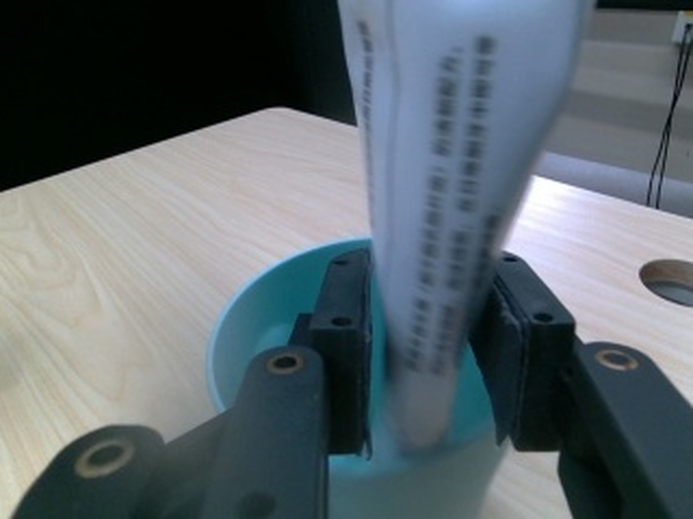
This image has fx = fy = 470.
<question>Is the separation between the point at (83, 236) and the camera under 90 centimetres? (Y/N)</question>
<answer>Y.</answer>
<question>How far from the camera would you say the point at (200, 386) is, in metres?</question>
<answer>0.248 metres or so.</answer>
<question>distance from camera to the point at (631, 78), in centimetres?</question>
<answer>It's about 121.5 centimetres away.</answer>
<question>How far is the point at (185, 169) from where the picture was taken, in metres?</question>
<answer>Close to 0.510 metres.</answer>
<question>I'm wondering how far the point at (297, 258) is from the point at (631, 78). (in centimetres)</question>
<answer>Best guess: 140.3 centimetres.</answer>
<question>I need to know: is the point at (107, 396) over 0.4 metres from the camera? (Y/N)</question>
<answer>N.</answer>
